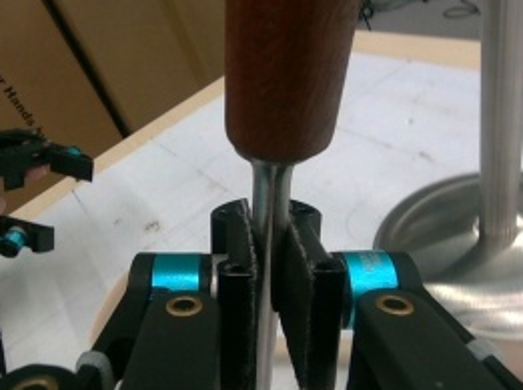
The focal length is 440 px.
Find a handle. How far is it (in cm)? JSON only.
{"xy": [291, 17], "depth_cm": 6.7}
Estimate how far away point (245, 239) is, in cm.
8.9
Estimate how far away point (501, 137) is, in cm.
21.3
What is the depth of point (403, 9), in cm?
222.2
